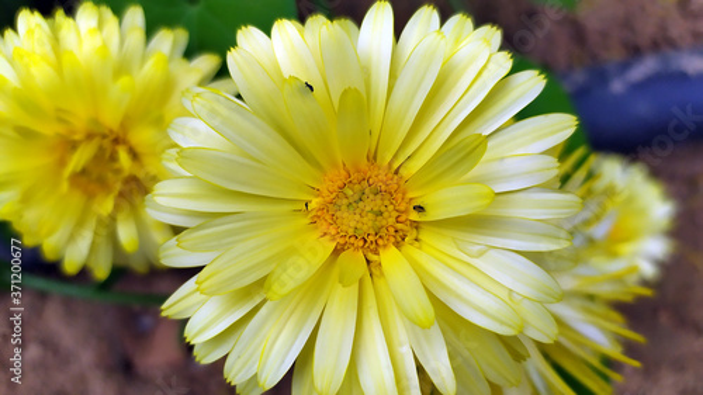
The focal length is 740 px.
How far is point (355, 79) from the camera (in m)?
0.102
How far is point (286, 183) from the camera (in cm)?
10.8
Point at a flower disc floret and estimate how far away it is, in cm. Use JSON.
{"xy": [363, 208], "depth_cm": 11.1}
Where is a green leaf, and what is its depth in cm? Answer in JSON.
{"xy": [550, 103], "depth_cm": 15.6}
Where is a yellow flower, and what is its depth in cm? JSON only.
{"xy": [629, 218], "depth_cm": 17.2}
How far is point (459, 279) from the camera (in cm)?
10.2
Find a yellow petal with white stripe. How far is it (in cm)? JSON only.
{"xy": [504, 232], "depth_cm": 10.2}
